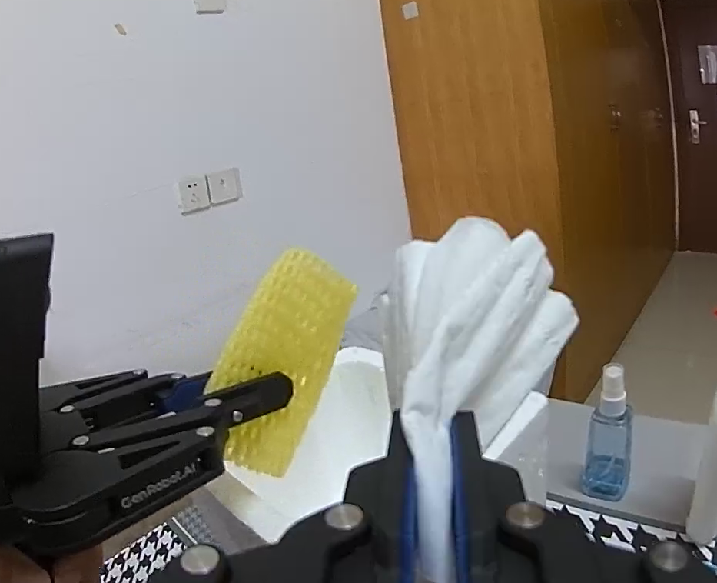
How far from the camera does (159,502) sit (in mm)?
148

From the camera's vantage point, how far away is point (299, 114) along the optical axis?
4.323 feet

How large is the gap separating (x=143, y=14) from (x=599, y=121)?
155.1cm

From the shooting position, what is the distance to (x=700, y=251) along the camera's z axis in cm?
296.0

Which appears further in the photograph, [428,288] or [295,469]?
[295,469]

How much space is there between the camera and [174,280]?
44.09 inches

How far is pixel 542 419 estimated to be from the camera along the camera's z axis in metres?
0.256

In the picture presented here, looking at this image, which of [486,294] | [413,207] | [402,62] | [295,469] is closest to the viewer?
[486,294]

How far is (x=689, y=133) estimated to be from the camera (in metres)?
2.748

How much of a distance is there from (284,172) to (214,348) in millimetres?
525

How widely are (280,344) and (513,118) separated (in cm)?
129.0

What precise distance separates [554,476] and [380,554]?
39.7 cm

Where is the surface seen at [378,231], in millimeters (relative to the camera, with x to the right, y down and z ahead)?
(67, -204, 1610)

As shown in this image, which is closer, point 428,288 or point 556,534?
point 556,534

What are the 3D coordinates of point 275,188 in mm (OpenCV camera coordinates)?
(-239, -288, 1301)

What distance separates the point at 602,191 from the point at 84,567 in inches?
71.60

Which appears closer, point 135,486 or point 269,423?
point 135,486

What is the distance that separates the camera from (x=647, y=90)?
7.155 ft

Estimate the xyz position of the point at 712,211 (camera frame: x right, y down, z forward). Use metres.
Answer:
(2.646, -0.643, 2.798)

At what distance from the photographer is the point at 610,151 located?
1.631m

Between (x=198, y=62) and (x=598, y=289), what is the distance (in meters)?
1.556

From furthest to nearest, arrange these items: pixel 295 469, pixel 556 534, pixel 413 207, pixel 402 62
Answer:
pixel 413 207, pixel 402 62, pixel 295 469, pixel 556 534

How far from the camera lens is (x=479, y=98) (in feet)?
4.416
